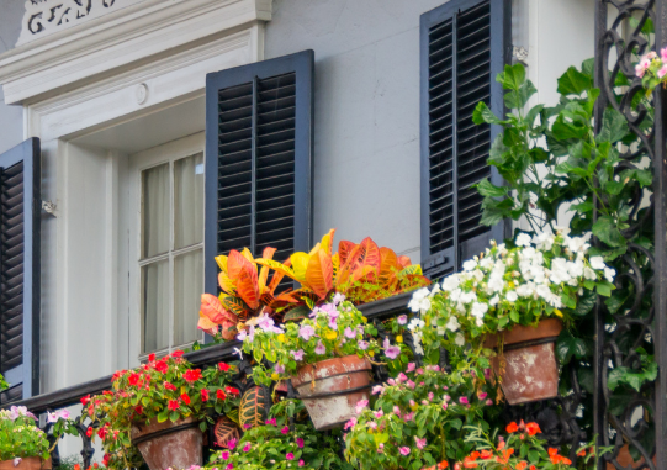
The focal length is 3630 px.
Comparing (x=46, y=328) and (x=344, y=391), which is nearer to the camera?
(x=344, y=391)

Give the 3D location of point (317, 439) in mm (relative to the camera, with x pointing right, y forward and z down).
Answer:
(-50, 11375, 641)

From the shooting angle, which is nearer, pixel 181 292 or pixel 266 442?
pixel 266 442

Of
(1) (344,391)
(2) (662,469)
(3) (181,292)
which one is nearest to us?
(2) (662,469)

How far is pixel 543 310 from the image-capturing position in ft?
31.7

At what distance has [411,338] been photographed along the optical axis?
1112cm

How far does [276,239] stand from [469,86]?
173 cm

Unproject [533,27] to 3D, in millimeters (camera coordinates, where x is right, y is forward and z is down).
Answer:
(769, 13978, -797)

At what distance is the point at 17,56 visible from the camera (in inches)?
712

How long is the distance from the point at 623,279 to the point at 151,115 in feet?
24.9

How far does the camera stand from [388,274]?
11.9 metres

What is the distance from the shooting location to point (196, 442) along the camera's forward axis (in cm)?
1193

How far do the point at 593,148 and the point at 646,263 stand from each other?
0.36 meters

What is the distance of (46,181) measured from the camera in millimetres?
18017

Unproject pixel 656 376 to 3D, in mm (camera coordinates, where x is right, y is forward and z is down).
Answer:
(836, 9408, 367)

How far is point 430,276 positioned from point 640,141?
4.09 m

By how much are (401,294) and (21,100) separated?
736 cm

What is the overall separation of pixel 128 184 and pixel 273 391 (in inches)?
263

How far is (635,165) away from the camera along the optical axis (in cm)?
995

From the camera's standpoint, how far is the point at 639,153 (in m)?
9.96

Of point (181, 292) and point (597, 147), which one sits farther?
point (181, 292)

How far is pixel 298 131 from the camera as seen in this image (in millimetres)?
15453

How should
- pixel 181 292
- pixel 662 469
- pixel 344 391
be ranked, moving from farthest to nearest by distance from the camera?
1. pixel 181 292
2. pixel 344 391
3. pixel 662 469
